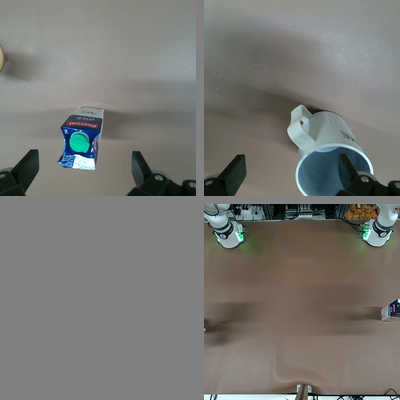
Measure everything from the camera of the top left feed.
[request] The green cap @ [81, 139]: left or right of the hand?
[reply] left
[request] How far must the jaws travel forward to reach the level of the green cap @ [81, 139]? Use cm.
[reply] 10.1 cm
